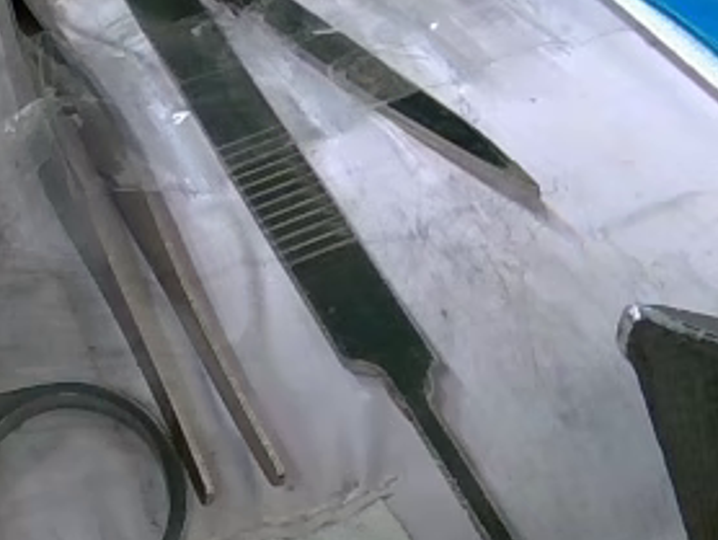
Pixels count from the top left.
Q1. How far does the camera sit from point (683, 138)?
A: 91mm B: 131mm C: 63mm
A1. B: 131mm

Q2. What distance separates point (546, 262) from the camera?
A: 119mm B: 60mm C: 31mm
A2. A: 119mm

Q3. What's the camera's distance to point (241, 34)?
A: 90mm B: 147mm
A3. B: 147mm

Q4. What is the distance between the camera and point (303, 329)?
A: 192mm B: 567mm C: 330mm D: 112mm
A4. D: 112mm

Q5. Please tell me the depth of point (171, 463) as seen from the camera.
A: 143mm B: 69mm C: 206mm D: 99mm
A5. D: 99mm

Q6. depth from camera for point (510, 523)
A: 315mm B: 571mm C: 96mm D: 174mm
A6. C: 96mm

